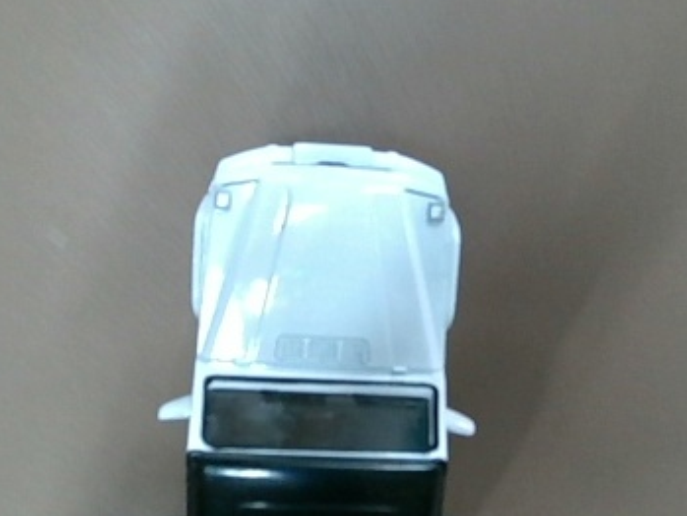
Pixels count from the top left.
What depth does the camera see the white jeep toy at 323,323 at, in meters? Its depth is about 0.135 meters.
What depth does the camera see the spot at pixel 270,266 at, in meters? Its depth is about 0.135 meters.
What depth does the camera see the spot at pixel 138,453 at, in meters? Its depth is about 0.192 meters.
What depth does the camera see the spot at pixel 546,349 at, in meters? Its depth is about 0.189 meters.
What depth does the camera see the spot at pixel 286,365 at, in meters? Its depth is about 0.133 meters.
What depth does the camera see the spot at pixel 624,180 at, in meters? Its depth is about 0.184 meters.
